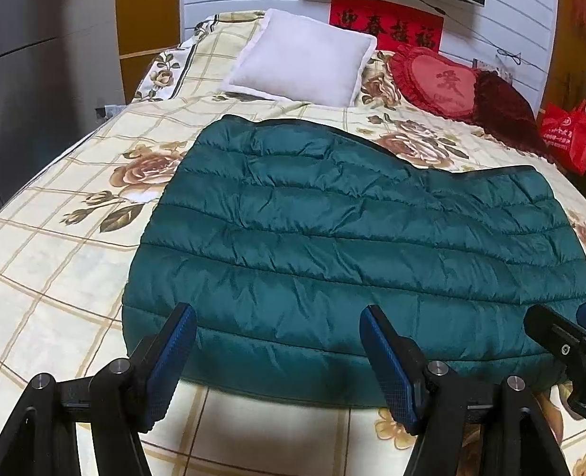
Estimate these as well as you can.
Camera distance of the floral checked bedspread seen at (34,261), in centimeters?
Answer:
26.2 cm
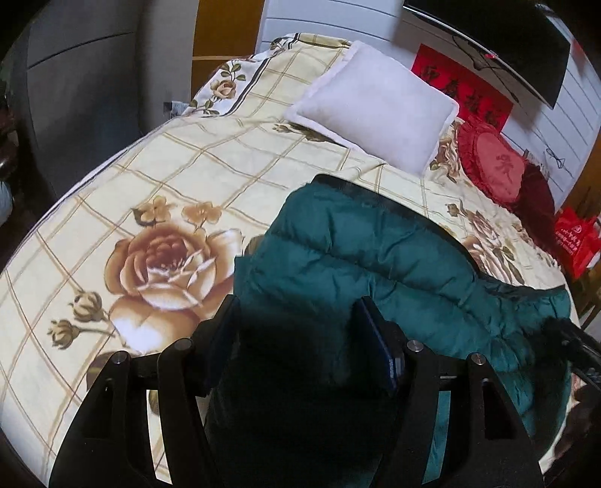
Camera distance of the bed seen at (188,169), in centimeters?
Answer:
32.3 cm
